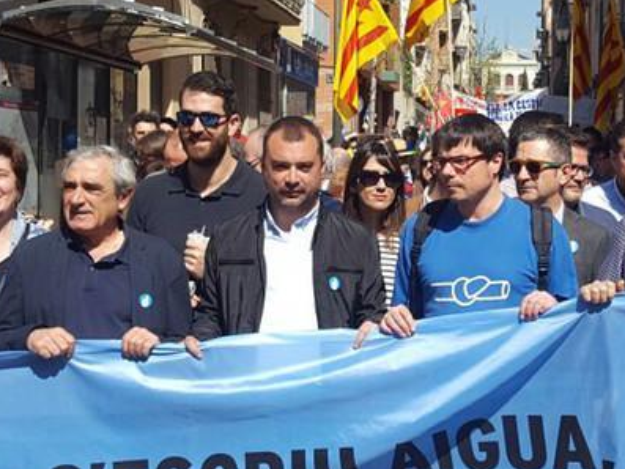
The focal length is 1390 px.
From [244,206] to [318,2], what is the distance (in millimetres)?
47148

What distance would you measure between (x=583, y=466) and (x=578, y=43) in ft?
64.0

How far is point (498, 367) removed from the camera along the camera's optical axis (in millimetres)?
4392

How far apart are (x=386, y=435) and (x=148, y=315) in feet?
3.01

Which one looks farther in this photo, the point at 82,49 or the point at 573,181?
the point at 82,49

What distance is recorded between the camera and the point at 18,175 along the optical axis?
18.7 ft

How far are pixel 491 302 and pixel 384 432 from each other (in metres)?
0.62

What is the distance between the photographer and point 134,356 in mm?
4529

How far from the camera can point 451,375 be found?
4443 mm

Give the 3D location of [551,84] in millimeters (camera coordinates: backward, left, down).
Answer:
(-76398, -13237, -8355)

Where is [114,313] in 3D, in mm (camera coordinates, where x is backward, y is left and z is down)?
(-4761, 642, 260)

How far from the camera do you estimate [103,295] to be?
15.7 feet

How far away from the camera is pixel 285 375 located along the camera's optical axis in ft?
14.9

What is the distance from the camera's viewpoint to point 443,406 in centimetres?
443

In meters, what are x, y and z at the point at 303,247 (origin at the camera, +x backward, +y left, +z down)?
(-4.87, 0.03, 0.05)

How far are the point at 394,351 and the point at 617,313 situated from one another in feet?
2.37

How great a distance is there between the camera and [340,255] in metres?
4.83

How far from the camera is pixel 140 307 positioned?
479 centimetres

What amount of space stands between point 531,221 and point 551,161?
0.52m

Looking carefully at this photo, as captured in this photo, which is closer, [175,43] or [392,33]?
[392,33]

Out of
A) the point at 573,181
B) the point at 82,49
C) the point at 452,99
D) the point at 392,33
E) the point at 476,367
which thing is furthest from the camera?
the point at 452,99

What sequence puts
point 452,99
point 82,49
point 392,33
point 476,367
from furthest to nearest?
1. point 452,99
2. point 82,49
3. point 392,33
4. point 476,367

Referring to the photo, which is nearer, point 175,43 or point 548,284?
point 548,284
